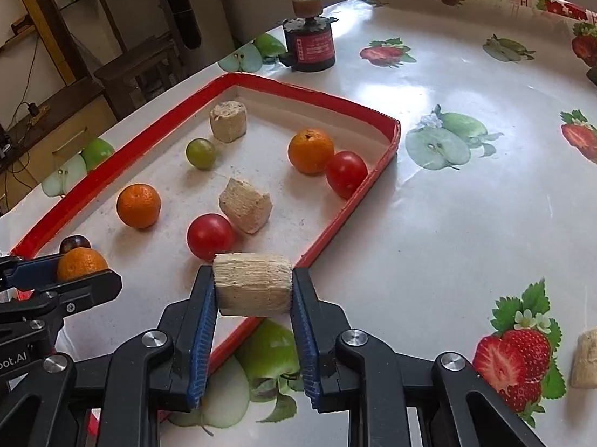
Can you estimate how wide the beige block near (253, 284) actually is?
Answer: about 2.6 cm
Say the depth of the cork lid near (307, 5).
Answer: about 31.6 cm
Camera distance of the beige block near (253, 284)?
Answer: about 10.7 cm
